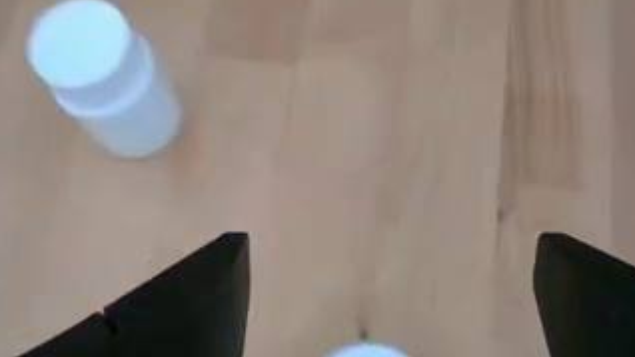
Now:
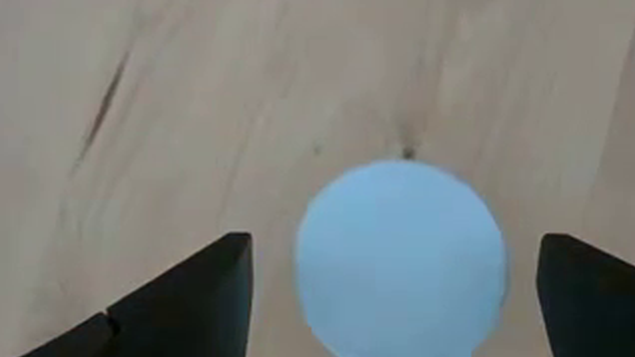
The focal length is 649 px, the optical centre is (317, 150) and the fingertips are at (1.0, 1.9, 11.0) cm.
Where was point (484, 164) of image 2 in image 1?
[414, 338]
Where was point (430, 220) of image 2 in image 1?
out of view
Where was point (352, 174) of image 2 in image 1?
out of view
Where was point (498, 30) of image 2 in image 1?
[408, 241]
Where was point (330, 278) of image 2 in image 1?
out of view
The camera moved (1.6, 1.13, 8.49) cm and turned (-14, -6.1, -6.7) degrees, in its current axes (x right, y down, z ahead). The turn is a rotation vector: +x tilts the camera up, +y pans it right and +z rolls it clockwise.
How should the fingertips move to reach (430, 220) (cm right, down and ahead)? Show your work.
Match in image 1: out of view, so can't triangulate
Depth by eye ≈ 10.4 cm
Right of the camera = (x - centre x) · depth / focal length = (430 - 317) · 10.4 / 649 = 1.8 cm
Down from the camera = (y - centre y) · depth / focal length = (220 - 150) · 10.4 / 649 = 1.1 cm
Offset = (right, down, depth) - fingertips = (1.8, 1.1, 10.4) - (1.0, 1.9, 11.0) = (0.8, -0.8, -0.6) cm
If I closed now, would that point be between the fingertips? yes
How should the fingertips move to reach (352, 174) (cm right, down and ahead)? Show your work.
Match in image 1: out of view, so can't triangulate
Depth by eye ≈ 10.6 cm
Right of the camera = (x - centre x) · depth / focal length = (352 - 317) · 10.6 / 649 = 0.6 cm
Down from the camera = (y - centre y) · depth / focal length = (174 - 150) · 10.6 / 649 = 0.4 cm
Offset = (right, down, depth) - fingertips = (0.6, 0.4, 10.6) - (1.0, 1.9, 11.0) = (-0.4, -1.5, -0.4) cm
If I closed now, would that point be between the fingertips? maybe
